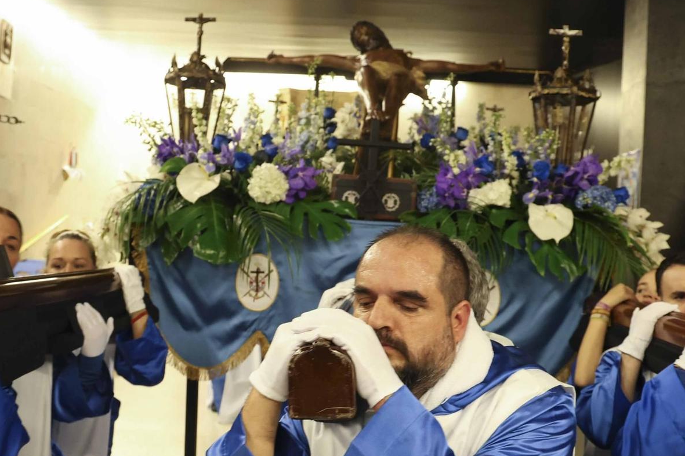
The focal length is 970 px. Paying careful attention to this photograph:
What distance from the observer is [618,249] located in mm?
3878

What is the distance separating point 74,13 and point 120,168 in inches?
159

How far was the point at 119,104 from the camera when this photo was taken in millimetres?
15995

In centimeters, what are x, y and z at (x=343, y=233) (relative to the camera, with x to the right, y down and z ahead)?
(0, 2, 397)

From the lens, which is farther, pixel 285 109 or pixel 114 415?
pixel 285 109

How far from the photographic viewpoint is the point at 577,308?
13.1 ft

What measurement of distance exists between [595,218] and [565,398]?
2.04 m

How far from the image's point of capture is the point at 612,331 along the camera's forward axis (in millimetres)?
3381

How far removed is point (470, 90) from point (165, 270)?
11.9 metres

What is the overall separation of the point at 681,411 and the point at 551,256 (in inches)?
69.3

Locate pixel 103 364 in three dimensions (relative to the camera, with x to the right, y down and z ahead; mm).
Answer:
(-822, 469, 3339)

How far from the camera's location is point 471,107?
15.6 meters

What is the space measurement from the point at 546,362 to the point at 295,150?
1361mm

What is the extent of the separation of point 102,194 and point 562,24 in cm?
808

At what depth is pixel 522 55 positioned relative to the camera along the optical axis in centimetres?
1266

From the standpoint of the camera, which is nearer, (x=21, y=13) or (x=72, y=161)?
(x=21, y=13)

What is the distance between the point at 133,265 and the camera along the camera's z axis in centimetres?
414

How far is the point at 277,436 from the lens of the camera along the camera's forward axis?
6.53 ft

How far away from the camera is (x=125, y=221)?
4016 mm

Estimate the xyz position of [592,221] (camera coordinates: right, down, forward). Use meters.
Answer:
(1.01, -0.03, 3.94)

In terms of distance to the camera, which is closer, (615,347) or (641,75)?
(615,347)

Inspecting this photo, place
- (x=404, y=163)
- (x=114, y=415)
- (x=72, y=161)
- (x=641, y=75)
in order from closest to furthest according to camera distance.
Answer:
(x=114, y=415), (x=404, y=163), (x=641, y=75), (x=72, y=161)

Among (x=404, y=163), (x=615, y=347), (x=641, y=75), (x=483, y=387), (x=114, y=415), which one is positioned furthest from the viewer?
(x=641, y=75)
